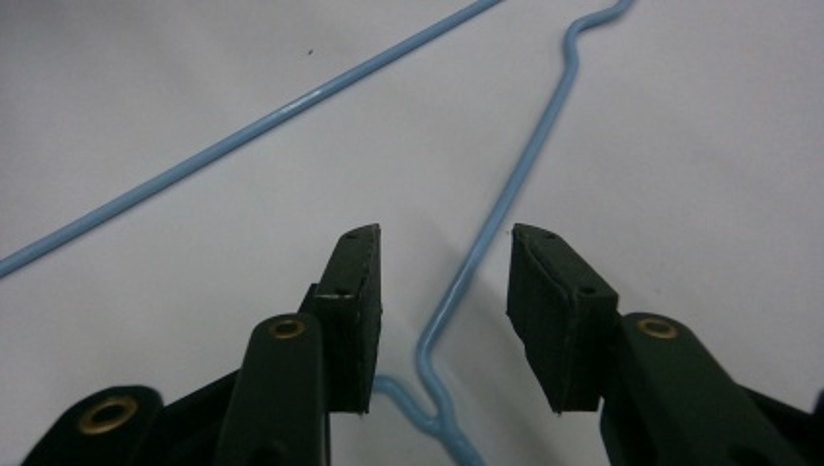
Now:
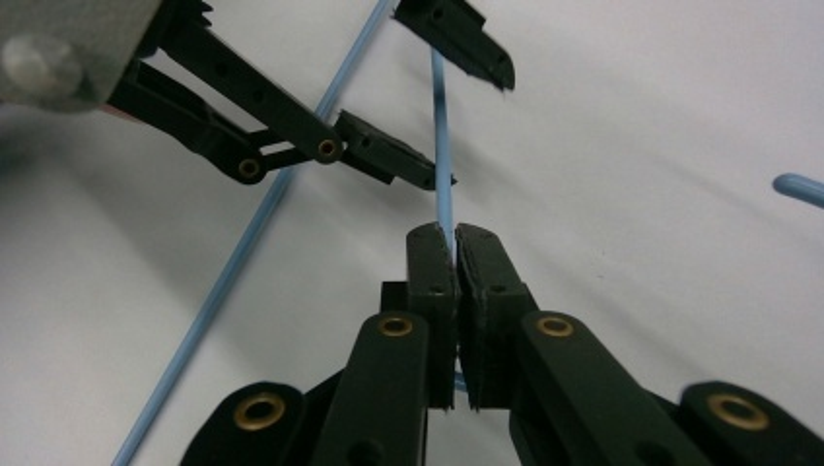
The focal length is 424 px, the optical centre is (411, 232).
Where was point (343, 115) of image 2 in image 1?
moved
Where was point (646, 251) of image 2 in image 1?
[715, 263]
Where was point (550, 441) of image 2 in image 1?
on the gripper
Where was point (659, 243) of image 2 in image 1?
[731, 257]
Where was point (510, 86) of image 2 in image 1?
moved
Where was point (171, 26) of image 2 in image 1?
moved
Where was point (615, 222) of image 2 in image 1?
[682, 225]
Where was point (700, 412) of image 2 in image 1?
on the gripper
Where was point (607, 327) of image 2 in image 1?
hidden
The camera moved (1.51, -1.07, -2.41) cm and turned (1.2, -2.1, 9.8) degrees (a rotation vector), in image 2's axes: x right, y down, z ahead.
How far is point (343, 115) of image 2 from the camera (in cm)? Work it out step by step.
Same point in image 1: it moved, so can't triangulate
Depth by eye: about 13.7 cm
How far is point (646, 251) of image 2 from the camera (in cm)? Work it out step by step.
Same point in image 1: (715, 263)
Lens distortion: small
Corrected for the turn = (715, 263) rotated by (-1.2, 2.1, -9.8) degrees = (741, 218)
Disparity in x = 741 - 646 = 95 px
Pixels from centre = 741 - 411 = 330 px
Depth = (focal length * move right - pixels from centre * move ahead) / disparity = (424 * 1.51 - 330 * (-2.41)) / 95 = (640.24 - (-795.3)) / 95 = 1435.54 / 95 = 15.1 cm
